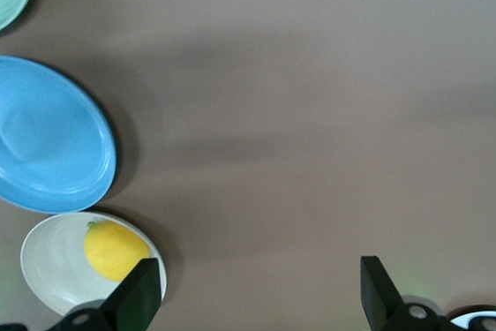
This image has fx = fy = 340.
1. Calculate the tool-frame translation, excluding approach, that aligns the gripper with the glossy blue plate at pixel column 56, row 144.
It's 257 mm to the left and 23 mm up in the gripper's frame.
